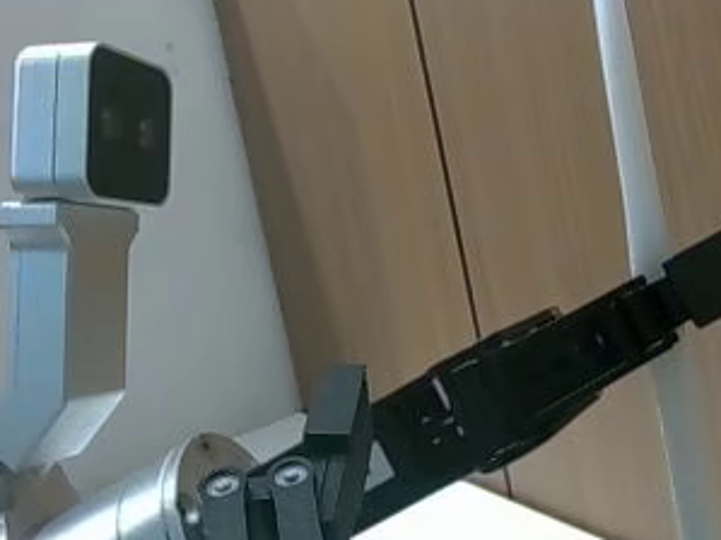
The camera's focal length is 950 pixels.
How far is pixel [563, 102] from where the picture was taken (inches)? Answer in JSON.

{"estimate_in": 20.1}

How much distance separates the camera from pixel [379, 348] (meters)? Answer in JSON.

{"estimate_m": 0.808}

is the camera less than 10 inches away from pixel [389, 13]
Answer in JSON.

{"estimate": false}

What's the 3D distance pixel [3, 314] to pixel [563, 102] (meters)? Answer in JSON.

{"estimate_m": 0.556}

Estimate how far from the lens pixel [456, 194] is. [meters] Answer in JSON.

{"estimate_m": 0.635}

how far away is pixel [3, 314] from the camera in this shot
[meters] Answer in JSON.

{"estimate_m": 0.863}

